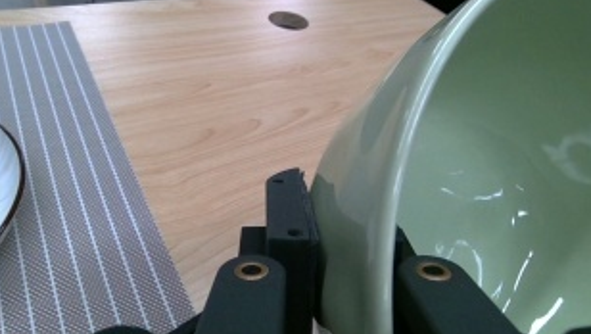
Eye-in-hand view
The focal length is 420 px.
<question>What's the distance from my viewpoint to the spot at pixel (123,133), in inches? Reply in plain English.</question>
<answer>Measured from the camera, the spot at pixel (123,133) is 12.4 in away.</answer>
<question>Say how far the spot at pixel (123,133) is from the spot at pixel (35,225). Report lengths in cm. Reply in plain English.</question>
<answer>The direct distance between the spot at pixel (123,133) and the spot at pixel (35,225) works out to 9.8 cm.</answer>
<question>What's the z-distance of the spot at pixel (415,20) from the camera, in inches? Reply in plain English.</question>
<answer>The camera sees the spot at pixel (415,20) at a depth of 22.8 in.</answer>
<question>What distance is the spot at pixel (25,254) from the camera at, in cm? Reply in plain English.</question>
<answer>The estimated depth of the spot at pixel (25,254) from the camera is 22.7 cm.</answer>
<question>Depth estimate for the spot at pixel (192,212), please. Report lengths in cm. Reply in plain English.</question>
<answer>The spot at pixel (192,212) has a depth from the camera of 27.2 cm.</answer>
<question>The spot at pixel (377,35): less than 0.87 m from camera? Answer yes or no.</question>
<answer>yes</answer>
